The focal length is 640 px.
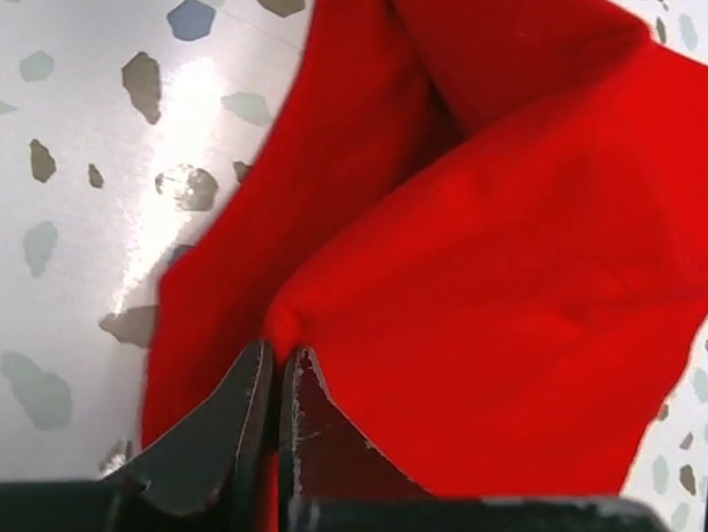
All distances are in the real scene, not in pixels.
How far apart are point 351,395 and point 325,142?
0.080 m

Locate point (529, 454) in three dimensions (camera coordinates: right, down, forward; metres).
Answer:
(0.064, 0.068, 0.236)

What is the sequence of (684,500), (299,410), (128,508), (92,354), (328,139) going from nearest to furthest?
(128,508) → (299,410) → (92,354) → (328,139) → (684,500)

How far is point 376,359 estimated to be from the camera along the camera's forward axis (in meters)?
0.192

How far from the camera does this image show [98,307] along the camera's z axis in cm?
16.5

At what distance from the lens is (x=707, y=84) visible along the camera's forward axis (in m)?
0.281

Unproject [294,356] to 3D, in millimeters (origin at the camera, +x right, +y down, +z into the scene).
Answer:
(-12, 19, 131)

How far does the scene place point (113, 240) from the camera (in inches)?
6.59

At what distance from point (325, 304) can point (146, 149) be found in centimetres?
6.9

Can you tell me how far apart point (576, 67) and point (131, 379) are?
15.0 centimetres

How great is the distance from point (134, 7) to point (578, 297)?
16.8 centimetres

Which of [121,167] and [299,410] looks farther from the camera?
[121,167]

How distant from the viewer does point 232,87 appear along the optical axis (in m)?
0.189

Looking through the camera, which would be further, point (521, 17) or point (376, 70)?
point (376, 70)

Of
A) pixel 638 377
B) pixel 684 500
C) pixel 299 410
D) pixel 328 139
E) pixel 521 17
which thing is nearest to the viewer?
pixel 299 410

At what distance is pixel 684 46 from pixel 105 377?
339 millimetres

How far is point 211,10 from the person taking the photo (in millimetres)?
185

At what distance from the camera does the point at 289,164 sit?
0.651 ft

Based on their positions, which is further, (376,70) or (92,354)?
(376,70)

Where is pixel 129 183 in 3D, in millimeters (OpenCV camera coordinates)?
(-62, -23, 170)

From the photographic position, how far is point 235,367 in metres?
0.124

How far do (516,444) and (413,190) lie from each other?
11.5 cm

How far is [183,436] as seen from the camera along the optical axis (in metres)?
0.089
